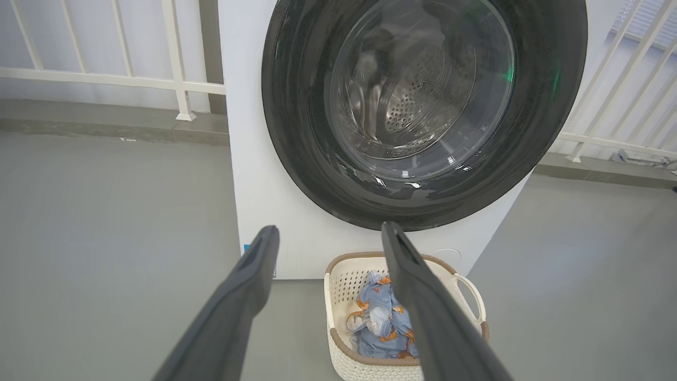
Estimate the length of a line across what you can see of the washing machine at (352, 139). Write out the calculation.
True size ≈ 52.3 cm
Endpoints: (230, 139), (554, 139)
Size in the image = 554 - 230 = 324 px
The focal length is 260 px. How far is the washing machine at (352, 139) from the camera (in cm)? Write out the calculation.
Distance from the camera = focal length * true size / size in the image = 260 * 52.3 / 324 = 42.0 cm
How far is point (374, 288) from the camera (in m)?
0.540
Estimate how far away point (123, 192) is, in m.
0.795
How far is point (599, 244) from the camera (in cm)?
93.7
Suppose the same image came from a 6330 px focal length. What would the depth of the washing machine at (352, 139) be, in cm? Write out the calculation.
Distance from the camera = focal length * true size / size in the image = 6330 * 52.3 / 324 = 1021.8 cm
